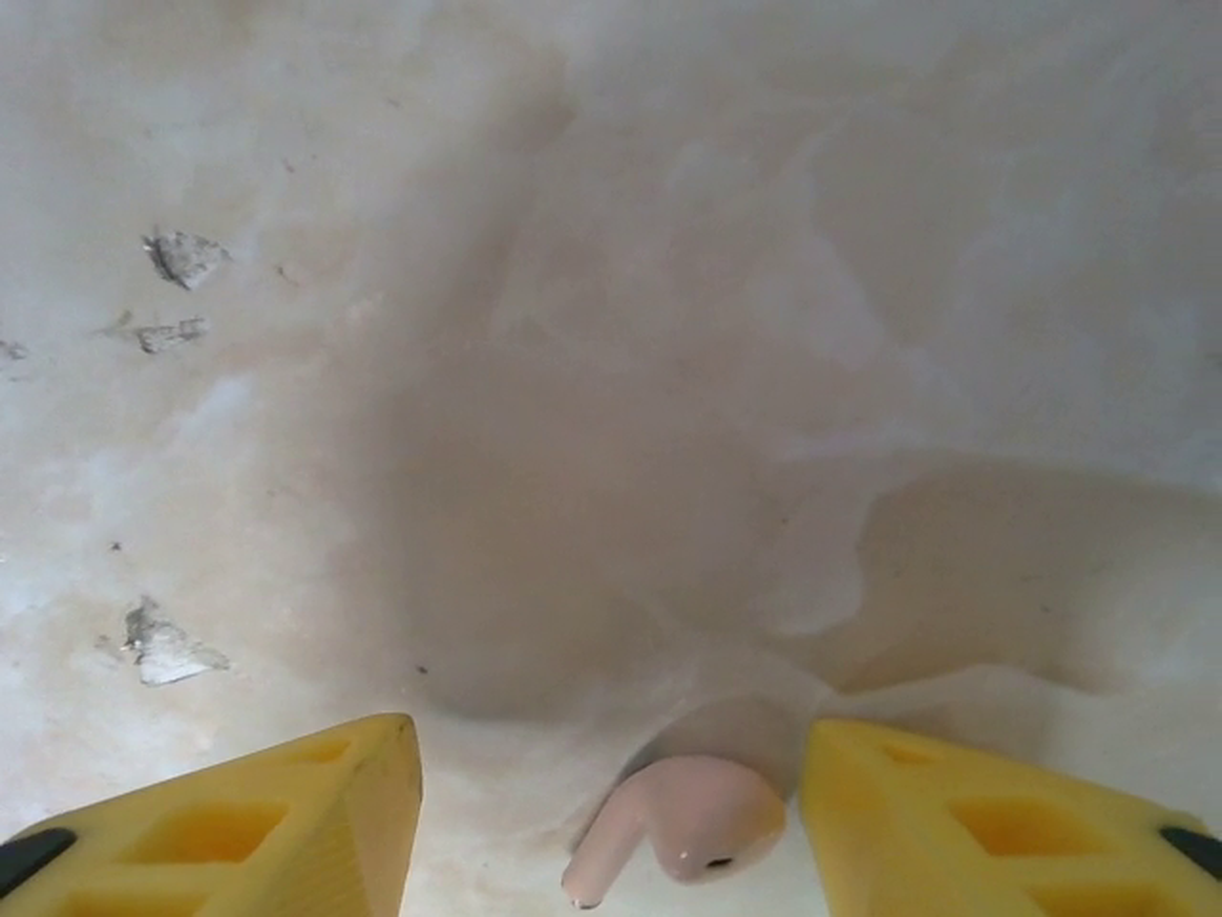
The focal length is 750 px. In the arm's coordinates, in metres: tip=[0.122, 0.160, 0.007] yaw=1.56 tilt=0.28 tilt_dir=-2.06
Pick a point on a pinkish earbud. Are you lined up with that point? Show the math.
Pinkish earbud: at (711, 816)
Spot straight below the gripper: (619, 743)
Error right in the image ~ 0.012 m
Error up in the image ~ -0.005 m
Image right, in the arm's axes = (cos(yaw), sin(yaw)) = (cos(1.56), sin(1.56)) = (0.011, 1.000)
Image up, in the arm's axes = (-sin(yaw), cos(yaw)) = (-1.000, 0.011)
Move = error right * image right + error up * image up = 0.012 * (0.011, 1.000) + (-0.005) * (-1.000, 0.011) = (0.005, 0.012) m
Goal = tip + move = (0.122, 0.160) + (0.005, 0.012) = (0.127, 0.172) m
Distance to move = sqrt(0.005**2 + 0.012**2) = 0.013 m
Lined up (within 0.02 m)? 0.013 < 0.02, so yes
